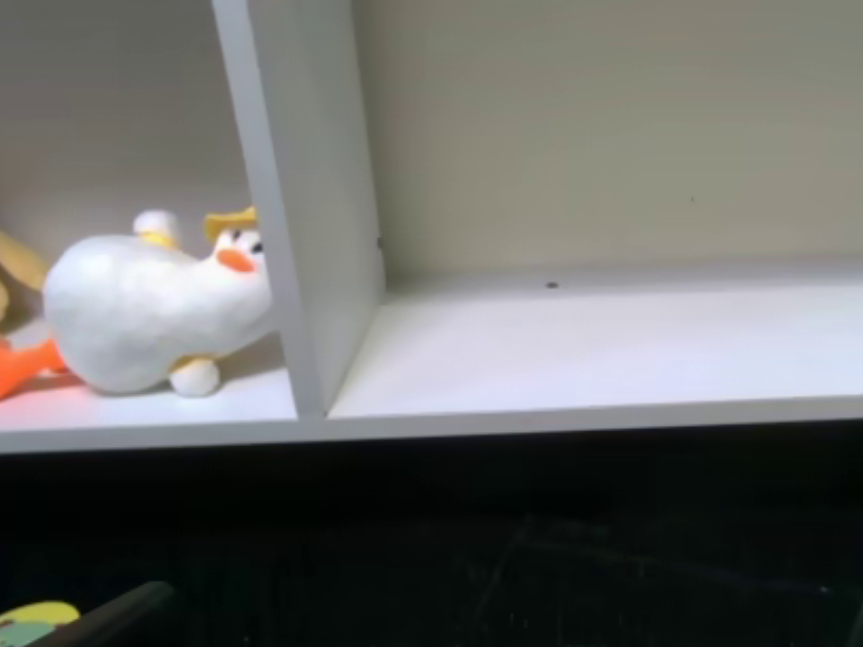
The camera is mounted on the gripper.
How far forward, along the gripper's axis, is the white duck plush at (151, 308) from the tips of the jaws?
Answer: ~0.220 meters
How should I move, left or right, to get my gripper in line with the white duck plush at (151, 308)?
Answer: left
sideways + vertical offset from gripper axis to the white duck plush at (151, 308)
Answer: left by 0.172 meters; down by 0.044 meters
